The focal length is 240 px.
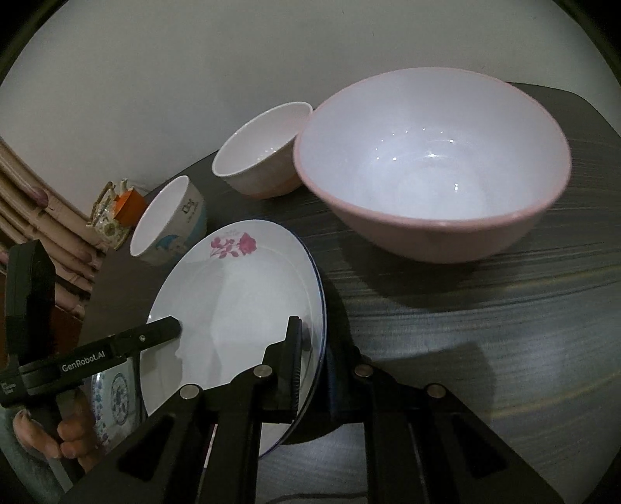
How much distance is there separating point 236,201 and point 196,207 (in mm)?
57

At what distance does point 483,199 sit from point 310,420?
0.183m

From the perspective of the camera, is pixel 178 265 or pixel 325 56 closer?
pixel 178 265

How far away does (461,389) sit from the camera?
0.315 ft

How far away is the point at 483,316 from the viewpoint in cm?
10.9

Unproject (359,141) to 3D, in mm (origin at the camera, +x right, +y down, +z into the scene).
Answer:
(33, -83, 149)

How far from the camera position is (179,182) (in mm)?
253

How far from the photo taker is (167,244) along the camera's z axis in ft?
0.694

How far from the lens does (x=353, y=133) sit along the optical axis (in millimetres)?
145

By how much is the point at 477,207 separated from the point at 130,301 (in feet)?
1.470

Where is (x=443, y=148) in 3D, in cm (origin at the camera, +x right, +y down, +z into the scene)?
(10.2, -8.8, 15.0)

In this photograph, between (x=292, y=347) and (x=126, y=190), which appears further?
(x=126, y=190)

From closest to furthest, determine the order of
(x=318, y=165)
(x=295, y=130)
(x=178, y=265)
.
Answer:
(x=318, y=165) → (x=178, y=265) → (x=295, y=130)

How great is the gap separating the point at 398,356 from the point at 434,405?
0.226 ft

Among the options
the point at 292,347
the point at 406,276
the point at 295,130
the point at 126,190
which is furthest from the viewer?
the point at 126,190

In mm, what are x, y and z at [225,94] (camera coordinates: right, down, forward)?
(-141, -274, 305)

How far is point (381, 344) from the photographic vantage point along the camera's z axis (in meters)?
0.130

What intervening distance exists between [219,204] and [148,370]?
0.716 ft

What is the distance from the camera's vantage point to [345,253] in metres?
0.171

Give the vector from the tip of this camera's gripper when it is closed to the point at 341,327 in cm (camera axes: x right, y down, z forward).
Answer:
(1.8, 0.5, 1.7)

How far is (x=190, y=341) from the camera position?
162 millimetres

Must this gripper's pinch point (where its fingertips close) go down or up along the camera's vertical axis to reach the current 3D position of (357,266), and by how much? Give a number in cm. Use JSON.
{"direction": "up", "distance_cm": 3.3}

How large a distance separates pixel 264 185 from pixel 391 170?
0.105 metres

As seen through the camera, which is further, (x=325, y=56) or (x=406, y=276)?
(x=325, y=56)

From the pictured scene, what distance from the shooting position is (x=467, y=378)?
97 millimetres

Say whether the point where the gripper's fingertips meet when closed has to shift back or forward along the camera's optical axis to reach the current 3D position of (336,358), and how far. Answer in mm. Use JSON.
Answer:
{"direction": "back", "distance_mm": 44}

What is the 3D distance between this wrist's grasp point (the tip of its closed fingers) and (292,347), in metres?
0.038
